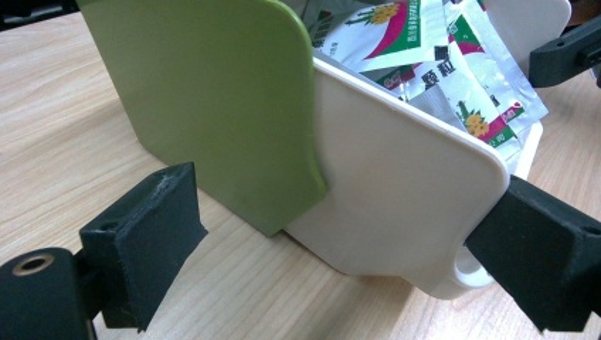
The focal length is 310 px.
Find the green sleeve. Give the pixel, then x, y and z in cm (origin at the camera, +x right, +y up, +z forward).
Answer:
[206,92], at (-3.8, 3.2, 12.6)

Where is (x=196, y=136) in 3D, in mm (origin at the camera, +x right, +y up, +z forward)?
(-52, 17, 155)

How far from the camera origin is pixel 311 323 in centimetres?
14.9

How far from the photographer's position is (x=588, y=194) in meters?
0.215

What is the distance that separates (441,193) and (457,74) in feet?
0.284

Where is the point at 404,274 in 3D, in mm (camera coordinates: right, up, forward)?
(40, -40, 116)

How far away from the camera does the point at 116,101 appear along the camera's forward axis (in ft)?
0.829

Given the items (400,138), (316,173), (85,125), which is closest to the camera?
(400,138)

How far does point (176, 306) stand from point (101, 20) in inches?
5.69

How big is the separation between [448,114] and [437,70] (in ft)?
0.068

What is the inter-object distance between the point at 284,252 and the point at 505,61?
153mm

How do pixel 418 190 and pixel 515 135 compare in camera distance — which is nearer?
pixel 418 190

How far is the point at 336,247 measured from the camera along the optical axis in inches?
5.82

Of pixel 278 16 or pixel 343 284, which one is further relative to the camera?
pixel 343 284

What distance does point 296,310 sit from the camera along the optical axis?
0.153 metres

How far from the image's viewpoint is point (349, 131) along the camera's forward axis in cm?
8.7

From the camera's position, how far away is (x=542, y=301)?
0.063m

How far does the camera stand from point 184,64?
0.124 meters
